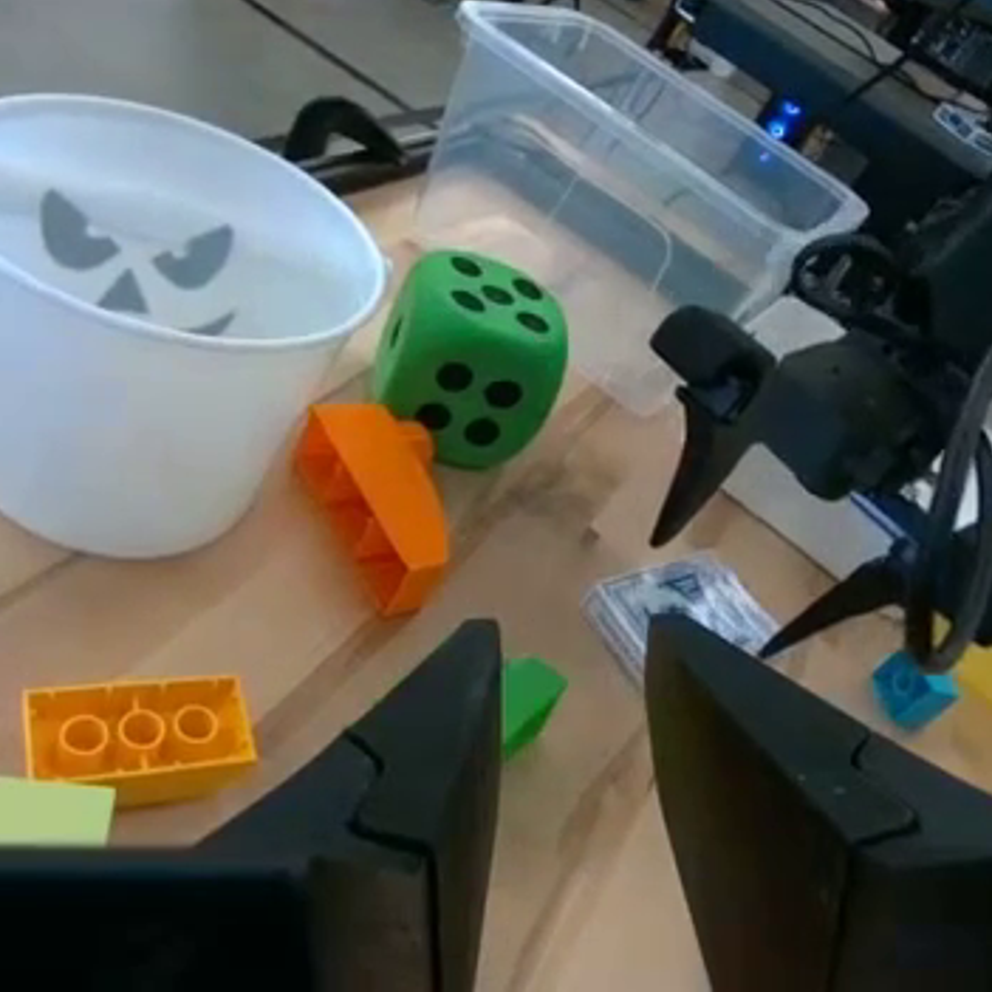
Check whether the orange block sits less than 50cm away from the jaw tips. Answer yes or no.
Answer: Yes.
